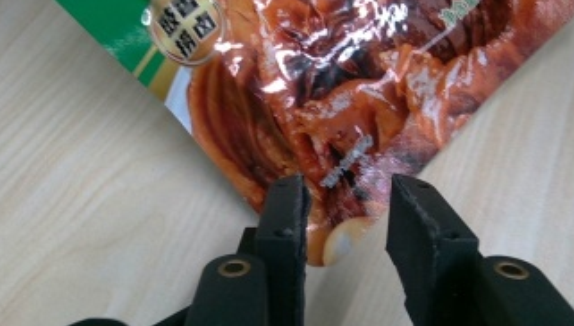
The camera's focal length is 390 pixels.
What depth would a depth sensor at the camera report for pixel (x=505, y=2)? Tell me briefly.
In this image, the depth of pixel (x=505, y=2) is roughly 0.163 metres.
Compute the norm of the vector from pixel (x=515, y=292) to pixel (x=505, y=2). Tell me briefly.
distance from pixel (x=515, y=292) to pixel (x=505, y=2) is roughly 0.149 metres
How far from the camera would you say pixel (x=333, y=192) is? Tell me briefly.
Along the camera's viewing axis, pixel (x=333, y=192) is 0.133 metres out.
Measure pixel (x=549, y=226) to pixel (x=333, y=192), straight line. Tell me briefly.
From pixel (x=549, y=226) to pixel (x=333, y=192) it is 0.079 metres.
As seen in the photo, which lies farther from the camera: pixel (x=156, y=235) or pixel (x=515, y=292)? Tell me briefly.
Comparing pixel (x=156, y=235) with pixel (x=515, y=292), the object at greater depth is pixel (x=156, y=235).
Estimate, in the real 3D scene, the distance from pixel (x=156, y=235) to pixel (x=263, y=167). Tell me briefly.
The 3D distance between pixel (x=156, y=235) and pixel (x=263, y=167) comes to 0.045 metres.
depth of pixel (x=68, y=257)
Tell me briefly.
The camera sees pixel (x=68, y=257) at a depth of 0.138 metres.
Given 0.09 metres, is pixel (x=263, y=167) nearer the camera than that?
no
